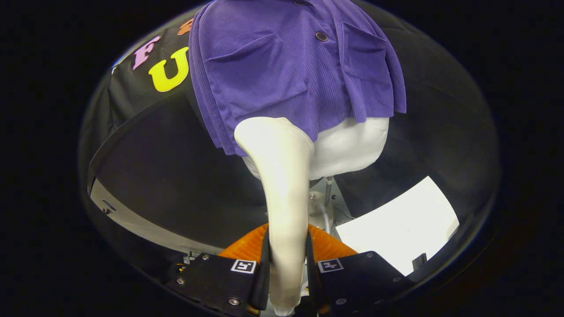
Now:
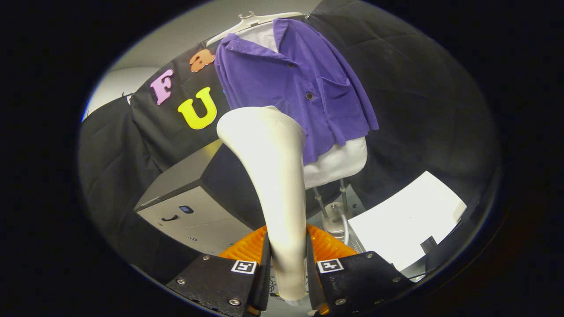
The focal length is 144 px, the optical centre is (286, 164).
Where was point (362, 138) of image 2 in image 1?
[386, 119]
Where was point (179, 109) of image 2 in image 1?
[149, 71]
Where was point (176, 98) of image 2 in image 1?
[151, 61]
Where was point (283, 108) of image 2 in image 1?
[269, 45]
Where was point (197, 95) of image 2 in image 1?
[172, 55]
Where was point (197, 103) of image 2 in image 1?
[169, 64]
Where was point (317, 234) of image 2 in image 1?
on the gripper
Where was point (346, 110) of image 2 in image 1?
[374, 72]
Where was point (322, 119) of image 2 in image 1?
[337, 74]
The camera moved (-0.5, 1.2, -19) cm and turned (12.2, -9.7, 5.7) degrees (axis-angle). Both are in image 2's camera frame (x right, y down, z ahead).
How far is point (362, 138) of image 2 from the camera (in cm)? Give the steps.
Match in image 1: (386, 119)
Lens distortion: too large to triangulate
Estimated depth ≈ 41.9 cm
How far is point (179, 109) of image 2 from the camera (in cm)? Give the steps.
Match in image 1: (149, 71)
Lens distortion: too large to triangulate
Estimated depth ≈ 78.5 cm
